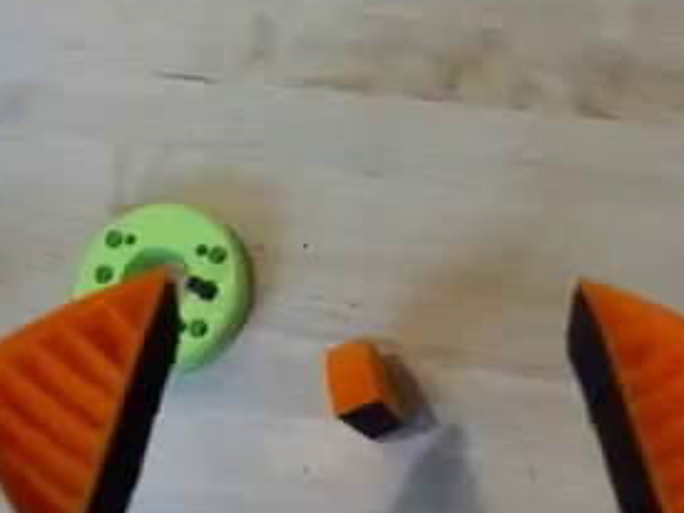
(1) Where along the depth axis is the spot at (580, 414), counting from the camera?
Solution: The spot at (580, 414) sits about 0.419 metres away.
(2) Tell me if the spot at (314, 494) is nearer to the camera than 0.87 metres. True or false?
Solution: true
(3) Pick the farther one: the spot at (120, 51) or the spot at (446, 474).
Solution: The spot at (120, 51) is further.
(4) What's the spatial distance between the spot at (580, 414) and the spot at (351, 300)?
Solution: Roughly 0.124 metres in a straight line.
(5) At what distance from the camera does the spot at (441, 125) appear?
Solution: Around 0.479 metres.
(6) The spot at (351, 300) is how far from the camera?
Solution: It's about 0.457 metres away.
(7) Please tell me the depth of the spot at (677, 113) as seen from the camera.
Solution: Somewhere near 0.456 metres.
